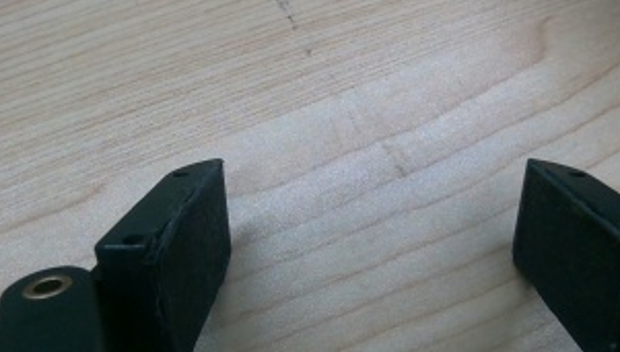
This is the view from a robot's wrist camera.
Prompt: Distance from camera to the spot at <429, 83>: does it exceed 7 centimeters?
A. No
B. Yes
Response: B.

Prompt: Report the depth value at the spot at <351, 101>.
A. 30.4 centimeters
B. 7.9 centimeters
C. 12.4 centimeters
D. 19.4 centimeters
Response: C.

Prompt: I want to know how far the spot at <262, 52> is from the spot at <85, 31>.
A. 9.1 centimeters
B. 5.4 centimeters
Response: B.

Prompt: What distance separates the spot at <9, 184> from the camera?
A. 23.1 centimeters
B. 5.9 centimeters
C. 45.9 centimeters
D. 11.6 centimeters
Response: D.

Prompt: Is it the case that the spot at <85, 31> is closer to the camera than the spot at <538, 114>?
A. Yes
B. No
Response: B.

Prompt: Depth estimate for the spot at <349, 62>, please.
A. 7.2 centimeters
B. 13.0 centimeters
Response: B.

Prompt: how far away is the spot at <262, 52> from the camera in this shot
A. 1.4 centimeters
B. 13.4 centimeters
C. 2.9 centimeters
D. 6.2 centimeters
Response: B.

Prompt: How far is it from the spot at <349, 62> over to the spot at <9, 184>?
A. 4.8 centimeters
B. 9.4 centimeters
Response: B.

